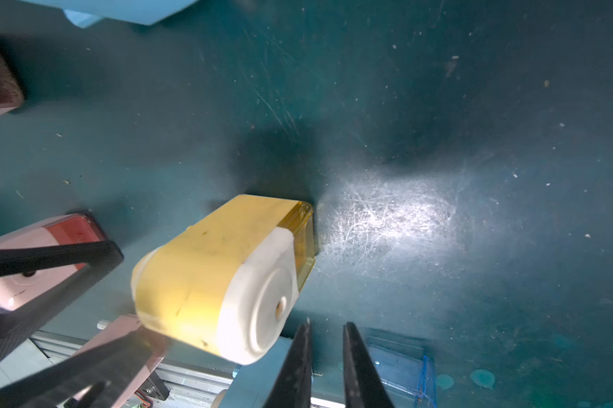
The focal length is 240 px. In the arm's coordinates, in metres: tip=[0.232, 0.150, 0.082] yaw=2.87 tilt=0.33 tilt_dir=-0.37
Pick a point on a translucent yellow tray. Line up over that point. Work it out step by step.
Translucent yellow tray: pixel (304, 239)
Spot straight below the gripper: (355, 240)
Error right in the picture ≈ -0.028 m
Error up in the picture ≈ 0.008 m
Picture right, in the arm's axes = (cos(yaw), sin(yaw)) = (cos(2.87), sin(2.87)) = (-0.963, 0.268)
Picture up, in the arm's axes = (-sin(yaw), cos(yaw)) = (-0.268, -0.963)
Move = error right × picture right + error up × picture up = -0.028 × (-0.963, 0.268) + 0.008 × (-0.268, -0.963) = (0.025, -0.015) m
New position = tip + move = (0.232, 0.150) + (0.025, -0.015) = (0.257, 0.135) m
Length of the move = √(0.025² + (-0.015)²) = 0.029 m
Lined up before the move (within 0.02 m)? 0.029 ≥ 0.02, so no
